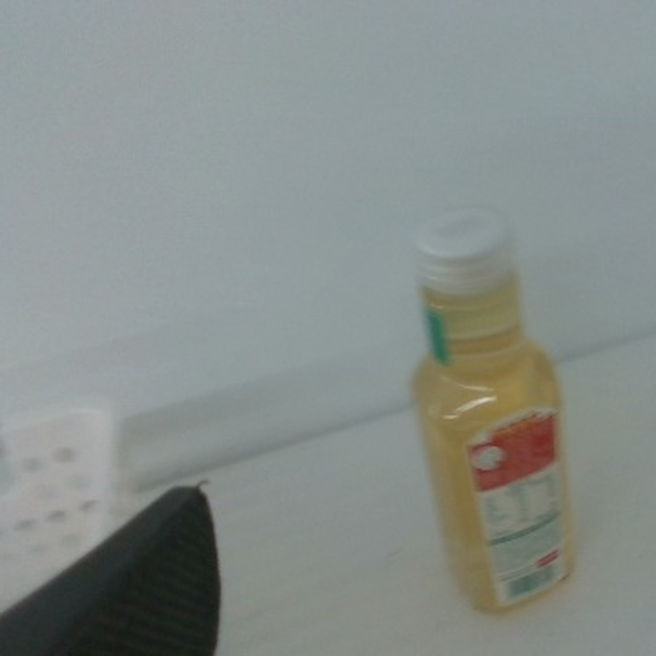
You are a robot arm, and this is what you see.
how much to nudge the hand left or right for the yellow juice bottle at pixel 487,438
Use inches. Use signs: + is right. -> 0.6
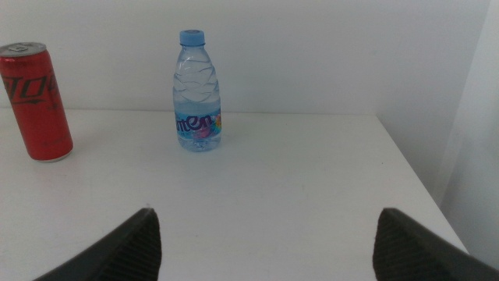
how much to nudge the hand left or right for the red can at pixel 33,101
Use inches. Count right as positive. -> -10.9
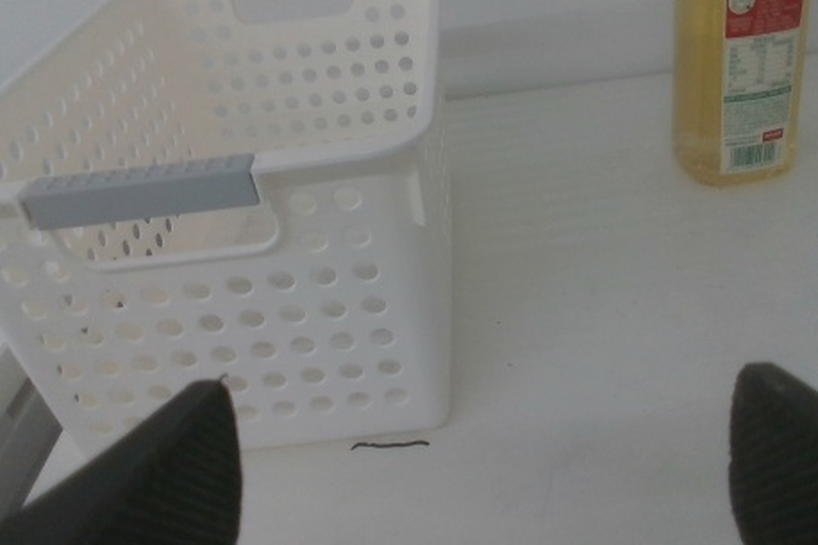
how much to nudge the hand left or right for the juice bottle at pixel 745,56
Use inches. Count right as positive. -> 5.5
